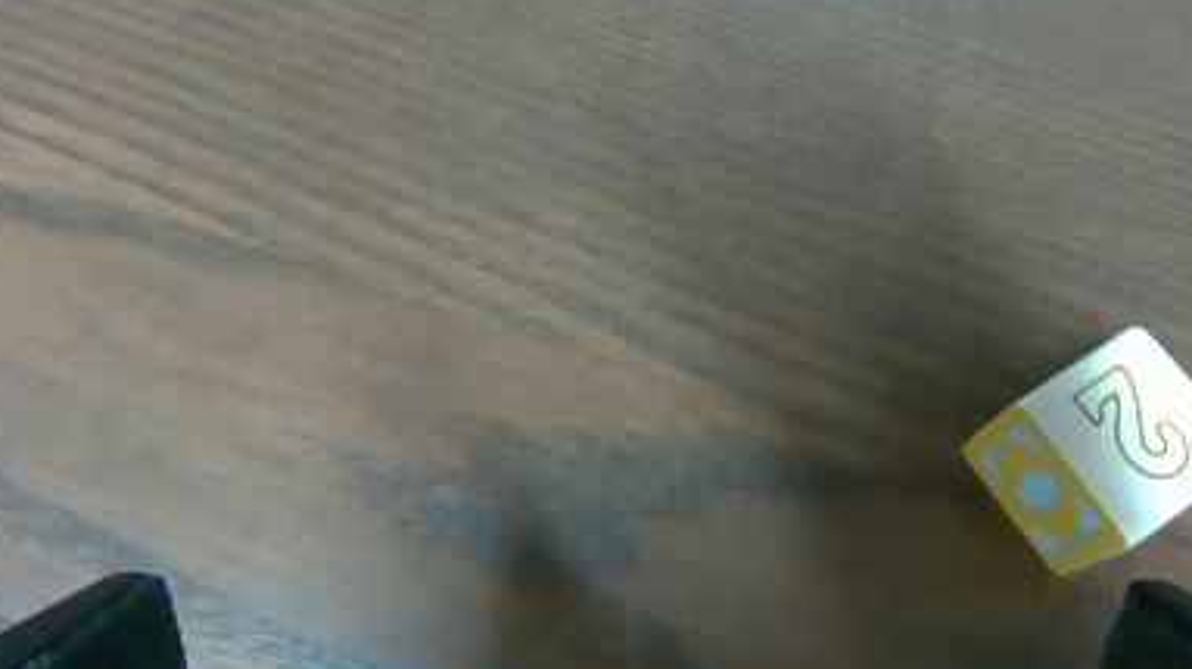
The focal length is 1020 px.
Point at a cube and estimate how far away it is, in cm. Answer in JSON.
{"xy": [1112, 446], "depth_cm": 17.1}
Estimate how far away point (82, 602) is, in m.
0.085
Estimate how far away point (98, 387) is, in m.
0.200
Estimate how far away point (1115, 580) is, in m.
0.193
